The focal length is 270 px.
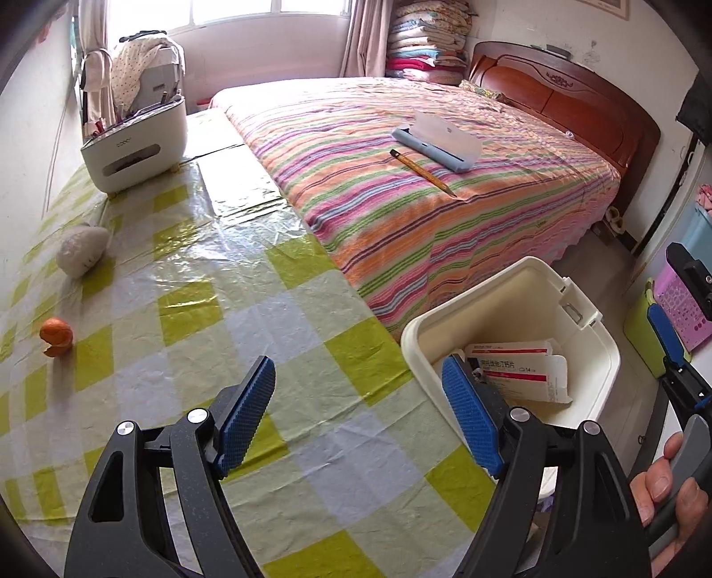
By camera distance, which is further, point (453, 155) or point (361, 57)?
point (361, 57)

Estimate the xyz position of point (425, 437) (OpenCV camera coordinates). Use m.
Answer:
(0.042, 0.090, 0.149)

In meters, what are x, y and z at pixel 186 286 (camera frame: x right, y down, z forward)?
(-0.152, -0.005, 0.211)

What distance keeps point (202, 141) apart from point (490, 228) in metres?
0.592

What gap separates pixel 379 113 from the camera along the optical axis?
586 mm

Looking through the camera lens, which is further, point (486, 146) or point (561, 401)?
point (486, 146)

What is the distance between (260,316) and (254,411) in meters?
0.118

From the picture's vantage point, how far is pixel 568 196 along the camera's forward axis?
1.797 ft

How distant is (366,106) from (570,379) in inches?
29.44

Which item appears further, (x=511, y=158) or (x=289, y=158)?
(x=511, y=158)

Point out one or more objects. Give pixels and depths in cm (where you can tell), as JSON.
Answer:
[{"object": "crumpled white wad", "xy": [82, 256]}, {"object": "yellow-green checked tablecloth", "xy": [187, 276], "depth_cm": 21.9}, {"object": "orange peel", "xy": [56, 343]}, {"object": "striped bed", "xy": [423, 214], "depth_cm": 30.8}, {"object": "white trash bin", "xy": [525, 289], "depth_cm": 27.8}, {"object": "open pencil case", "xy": [436, 142], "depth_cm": 41.2}]

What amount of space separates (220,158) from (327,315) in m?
0.377

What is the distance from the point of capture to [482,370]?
12.66 inches

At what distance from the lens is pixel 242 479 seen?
0.123 metres

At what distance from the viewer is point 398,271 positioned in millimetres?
293

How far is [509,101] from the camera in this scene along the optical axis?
1489 mm

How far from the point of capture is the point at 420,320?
191mm

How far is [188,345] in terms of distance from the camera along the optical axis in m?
0.176
